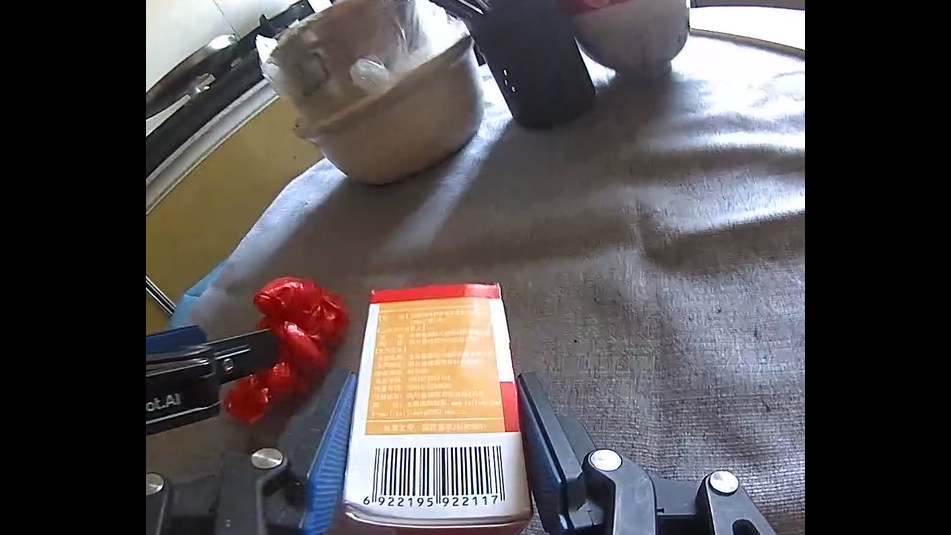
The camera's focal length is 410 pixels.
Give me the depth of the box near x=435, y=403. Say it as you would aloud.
Four inches
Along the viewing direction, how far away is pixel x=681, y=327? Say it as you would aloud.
Six inches
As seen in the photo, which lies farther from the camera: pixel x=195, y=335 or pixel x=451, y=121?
Pixel x=451, y=121
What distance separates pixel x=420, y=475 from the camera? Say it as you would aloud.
Three inches
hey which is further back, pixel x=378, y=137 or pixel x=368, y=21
Pixel x=378, y=137
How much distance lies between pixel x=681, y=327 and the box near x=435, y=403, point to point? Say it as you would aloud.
Four inches
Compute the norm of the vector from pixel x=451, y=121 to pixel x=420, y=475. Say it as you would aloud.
Eleven inches
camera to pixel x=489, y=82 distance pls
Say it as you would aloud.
Sixteen inches
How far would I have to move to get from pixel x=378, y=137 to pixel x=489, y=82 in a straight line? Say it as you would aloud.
Seven inches
